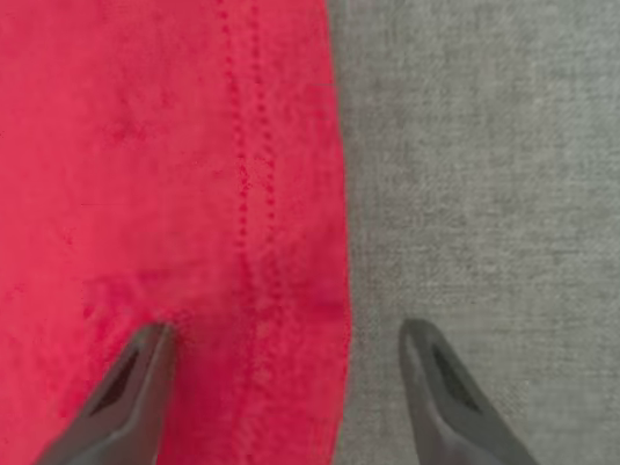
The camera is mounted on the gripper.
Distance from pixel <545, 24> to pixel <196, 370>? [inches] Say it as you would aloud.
Three inches.
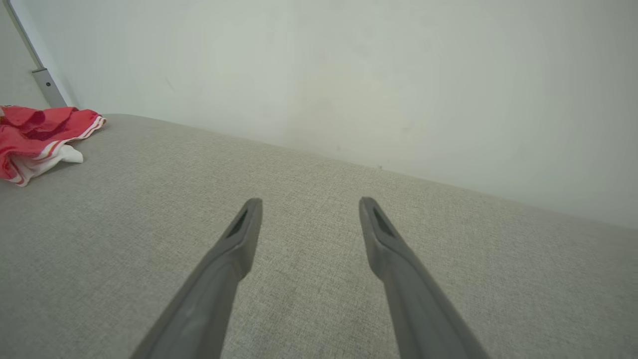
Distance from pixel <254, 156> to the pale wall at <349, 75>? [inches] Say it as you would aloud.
Eight inches.
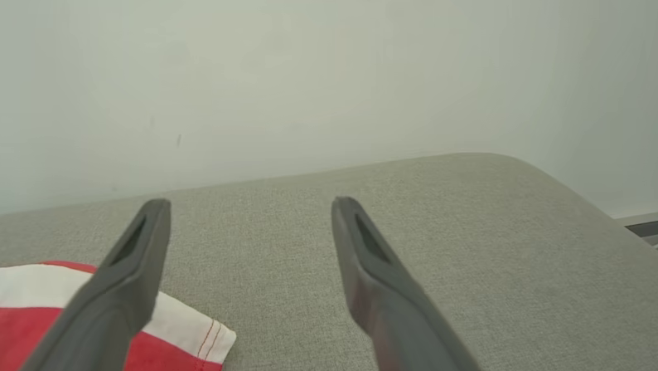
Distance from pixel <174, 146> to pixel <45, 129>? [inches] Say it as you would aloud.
Seven inches.
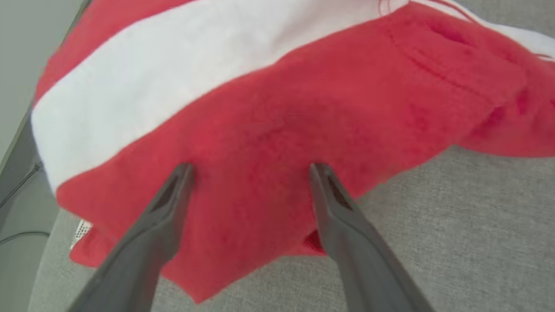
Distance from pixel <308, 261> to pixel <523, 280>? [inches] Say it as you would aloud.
Three inches.
